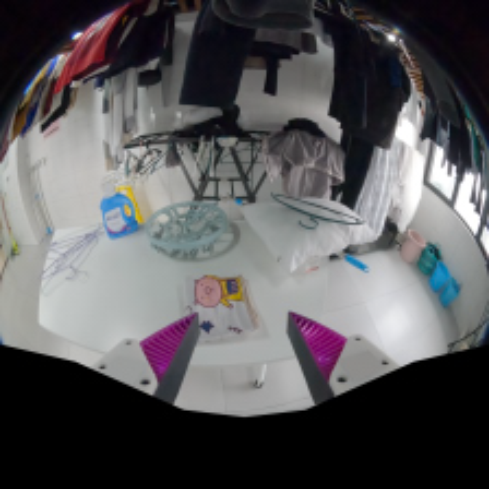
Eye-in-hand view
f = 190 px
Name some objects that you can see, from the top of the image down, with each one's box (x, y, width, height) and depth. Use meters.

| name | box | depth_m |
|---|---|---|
| black metal rack | [124, 131, 145, 72] | 1.170 |
| gray shirt | [262, 131, 83, 68] | 1.092 |
| black pants | [332, 133, 41, 77] | 1.106 |
| blue detergent bottle | [100, 183, 38, 57] | 0.630 |
| wire clothes hanger | [271, 192, 94, 37] | 0.615 |
| round plastic drying rack | [144, 201, 96, 61] | 0.716 |
| blue plastic brush | [338, 251, 31, 22] | 0.668 |
| folded cartoon shirt | [186, 275, 72, 68] | 0.484 |

